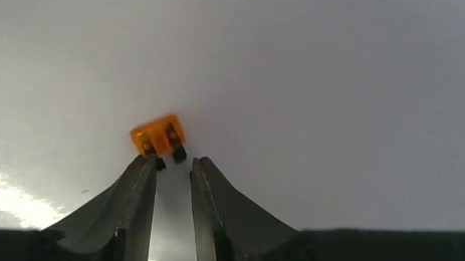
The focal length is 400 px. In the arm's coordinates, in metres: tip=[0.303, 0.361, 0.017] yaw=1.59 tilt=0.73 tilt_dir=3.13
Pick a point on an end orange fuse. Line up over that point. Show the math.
End orange fuse: at (161, 137)
Where the gripper would land: (165, 163)
Error right in the image ≈ -0.002 m
Error up in the image ≈ 0.010 m
Image right, in the arm's axes = (cos(yaw), sin(yaw)) = (cos(1.59), sin(1.59)) = (-0.019, 1.000)
Image up, in the arm's axes = (-sin(yaw), cos(yaw)) = (-1.000, -0.019)
Move = error right × image right + error up × image up = -0.002 × (-0.019, 1.000) + 0.010 × (-1.000, -0.019) = (-0.010, -0.002) m
Target = tip + move = (0.303, 0.361) + (-0.010, -0.002) = (0.293, 0.359) m
Length of the move = √((-0.010)² + (-0.002)²) = 0.010 m
Lined up before the move (within 0.02 m)? 0.010 < 0.02, so yes
